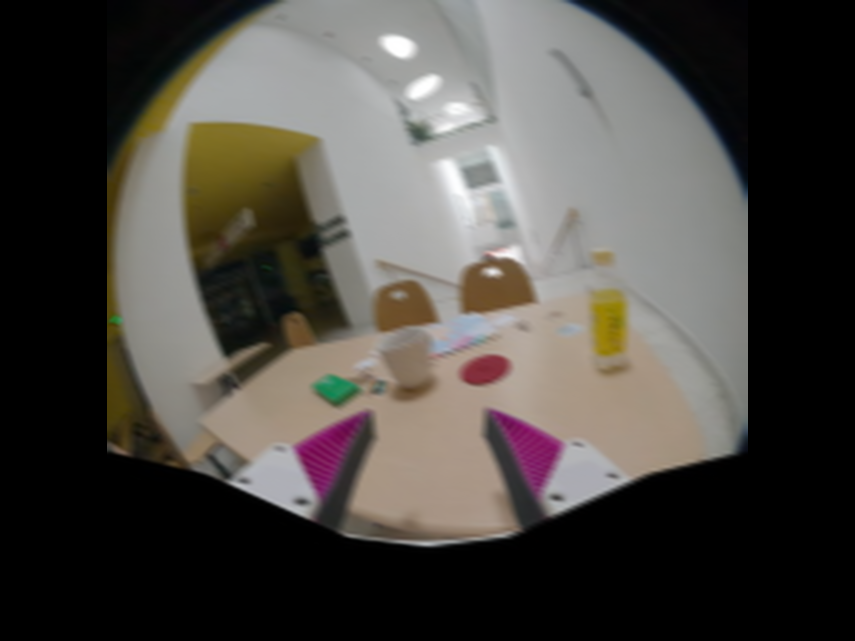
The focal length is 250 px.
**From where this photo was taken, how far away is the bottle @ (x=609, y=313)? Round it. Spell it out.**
Twenty-seven centimetres.

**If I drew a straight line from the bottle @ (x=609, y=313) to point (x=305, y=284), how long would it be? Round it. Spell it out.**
Eight hundred six centimetres.

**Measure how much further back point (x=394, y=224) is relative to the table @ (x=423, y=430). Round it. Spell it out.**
Four hundred fifteen centimetres.

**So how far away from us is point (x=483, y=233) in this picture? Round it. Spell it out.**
Five hundred eighty centimetres.

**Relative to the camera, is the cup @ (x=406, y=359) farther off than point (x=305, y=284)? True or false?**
False.

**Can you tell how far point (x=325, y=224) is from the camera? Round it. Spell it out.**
Three hundred fifty-four centimetres.

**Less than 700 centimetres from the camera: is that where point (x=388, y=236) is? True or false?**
True.

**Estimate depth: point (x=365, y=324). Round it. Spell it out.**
Four hundred seventeen centimetres.

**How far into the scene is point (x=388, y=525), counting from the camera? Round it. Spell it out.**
Nineteen centimetres.

